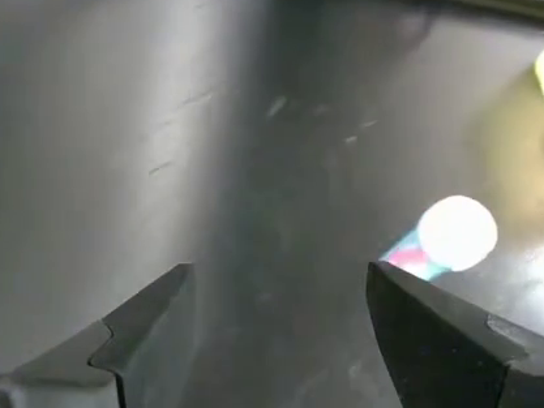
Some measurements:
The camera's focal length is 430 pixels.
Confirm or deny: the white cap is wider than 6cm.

no

